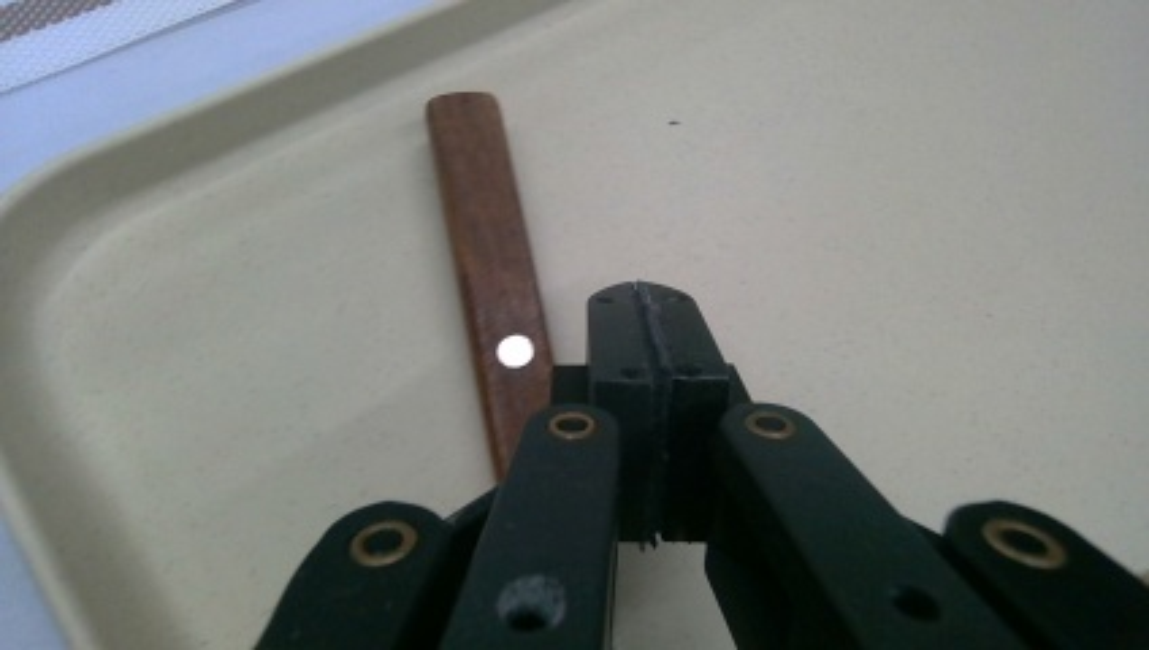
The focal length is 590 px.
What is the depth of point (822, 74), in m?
0.17
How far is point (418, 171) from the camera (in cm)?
13.1
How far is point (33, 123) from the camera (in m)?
0.13
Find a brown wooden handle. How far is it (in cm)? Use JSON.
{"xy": [464, 117], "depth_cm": 12.8}
